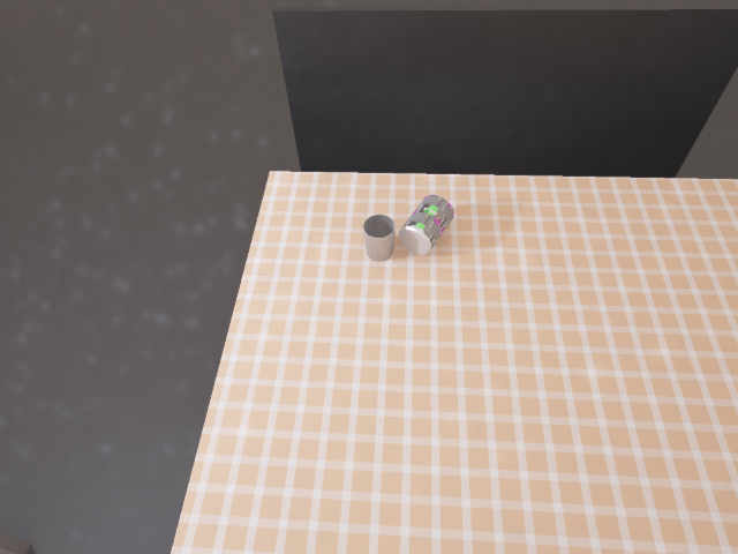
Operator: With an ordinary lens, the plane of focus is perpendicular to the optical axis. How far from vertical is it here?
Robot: 53°.
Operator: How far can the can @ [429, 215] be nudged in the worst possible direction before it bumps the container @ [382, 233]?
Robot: 10 mm.
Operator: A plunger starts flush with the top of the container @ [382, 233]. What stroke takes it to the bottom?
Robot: 71 mm.
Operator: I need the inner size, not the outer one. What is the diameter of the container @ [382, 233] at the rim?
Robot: 61 mm.
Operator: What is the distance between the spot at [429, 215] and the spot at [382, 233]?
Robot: 107 mm.
